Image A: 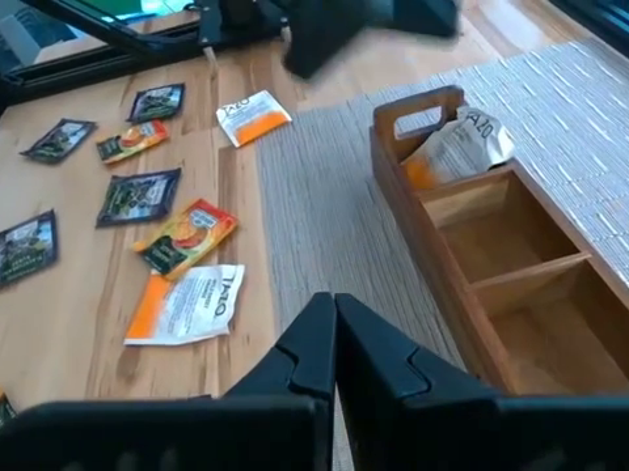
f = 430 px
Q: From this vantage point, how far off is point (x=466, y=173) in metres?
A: roughly 0.29 m
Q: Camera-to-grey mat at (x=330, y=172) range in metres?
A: roughly 0.38 m
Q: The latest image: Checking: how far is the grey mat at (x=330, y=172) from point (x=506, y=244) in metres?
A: roughly 0.16 m
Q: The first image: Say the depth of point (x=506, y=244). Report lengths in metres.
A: roughly 0.29 m
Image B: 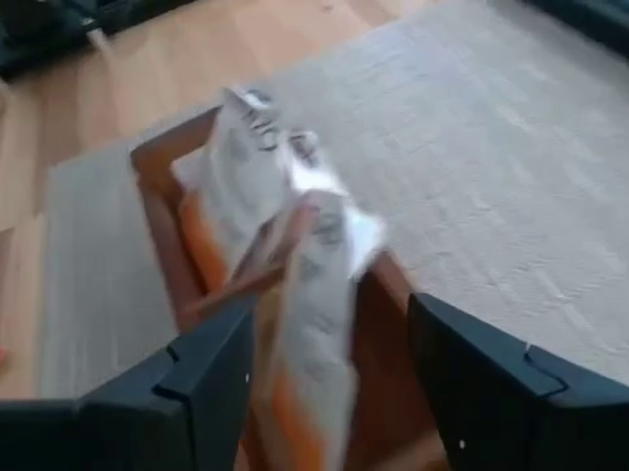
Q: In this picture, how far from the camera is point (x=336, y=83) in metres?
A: roughly 0.30 m
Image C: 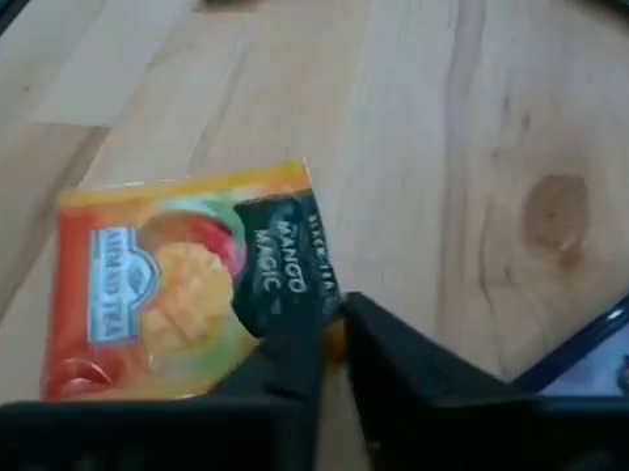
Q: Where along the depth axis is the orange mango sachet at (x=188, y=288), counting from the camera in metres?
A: roughly 0.11 m
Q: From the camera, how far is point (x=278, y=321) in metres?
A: roughly 0.10 m
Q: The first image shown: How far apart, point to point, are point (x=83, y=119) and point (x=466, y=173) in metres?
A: roughly 0.47 m
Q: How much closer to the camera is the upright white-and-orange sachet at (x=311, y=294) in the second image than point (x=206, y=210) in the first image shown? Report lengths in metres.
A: 0.24 m
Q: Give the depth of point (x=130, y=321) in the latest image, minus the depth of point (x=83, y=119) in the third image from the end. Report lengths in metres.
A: -0.42 m
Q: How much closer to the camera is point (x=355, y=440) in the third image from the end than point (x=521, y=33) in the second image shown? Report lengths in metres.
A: 0.20 m
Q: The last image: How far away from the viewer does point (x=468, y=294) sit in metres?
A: roughly 0.10 m
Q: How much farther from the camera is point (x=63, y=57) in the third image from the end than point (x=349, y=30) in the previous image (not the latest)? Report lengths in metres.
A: 0.28 m
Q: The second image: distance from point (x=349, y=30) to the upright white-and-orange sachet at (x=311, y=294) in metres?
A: roughly 0.27 m
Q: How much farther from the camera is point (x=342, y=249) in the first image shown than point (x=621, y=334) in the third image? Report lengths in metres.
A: 0.23 m
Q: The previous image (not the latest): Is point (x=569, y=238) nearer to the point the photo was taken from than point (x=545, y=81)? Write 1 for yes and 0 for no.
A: 1
